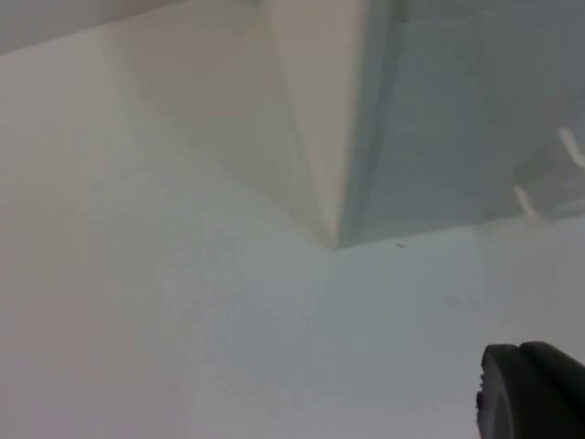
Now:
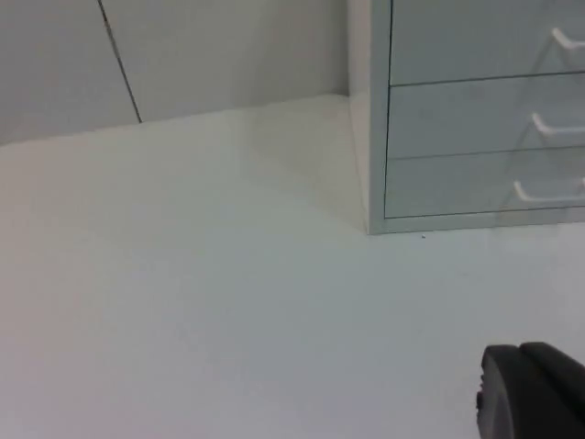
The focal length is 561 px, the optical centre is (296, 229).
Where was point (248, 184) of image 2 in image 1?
[171, 174]
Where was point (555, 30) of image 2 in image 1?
out of view
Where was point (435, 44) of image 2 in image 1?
[463, 84]
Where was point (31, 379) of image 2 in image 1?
out of view
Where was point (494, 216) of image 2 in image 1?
[490, 220]
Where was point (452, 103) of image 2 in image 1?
[471, 139]
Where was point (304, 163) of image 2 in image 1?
[242, 133]
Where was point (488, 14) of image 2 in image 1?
[551, 45]
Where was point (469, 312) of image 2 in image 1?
[468, 362]
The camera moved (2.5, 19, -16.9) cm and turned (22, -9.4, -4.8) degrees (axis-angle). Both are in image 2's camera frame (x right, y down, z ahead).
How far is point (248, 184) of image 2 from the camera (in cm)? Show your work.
In image 1: (171, 174)
Lens distortion: small
With the camera's turn undone = (171, 174) rotated by (-22, 9.4, 4.8) degrees = (259, 386)
Parallax in y = 386 - 184 = 202 px
Pixels from centre = 386 - 229 = 157 px
Depth = (focal length × move down - pixels from centre × move ahead) / parallax = (561 × 19 - 157 × (-16.9)) / 202 = (10659 - (-2653.3)) / 202 = 13312.3 / 202 = 65.9 cm
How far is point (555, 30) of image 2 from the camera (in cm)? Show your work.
In image 1: out of view, so can't triangulate
Estimated depth ≈ 43.7 cm
